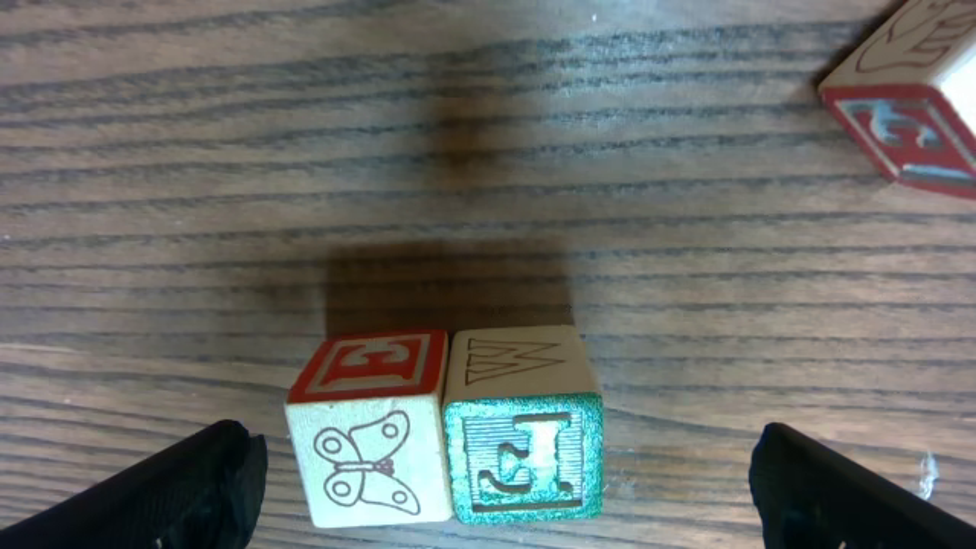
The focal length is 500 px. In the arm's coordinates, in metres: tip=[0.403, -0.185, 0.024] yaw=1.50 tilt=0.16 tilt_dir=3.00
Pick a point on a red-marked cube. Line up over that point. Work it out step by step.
Red-marked cube: at (900, 92)
Where the gripper would land: (484, 450)
Offset right in the picture ≈ 0.069 m
Offset up in the picture ≈ 0.066 m
Picture right, in the arm's axes = (cos(yaw), sin(yaw)) = (cos(1.50), sin(1.50)) = (0.071, 0.997)
Picture up, in the arm's axes = (-sin(yaw), cos(yaw)) = (-0.997, 0.071)
Move = offset right × picture right + offset up × picture up = 0.069 × (0.071, 0.997) + 0.066 × (-0.997, 0.071) = (-0.061, 0.073) m
Target = tip + move = (0.403, -0.185) + (-0.061, 0.073) = (0.342, -0.112) m
Length of the move = √((-0.061)² + 0.073²) = 0.095 m
Lined up already (within 0.02 m)? 0.095 ≥ 0.02, so no
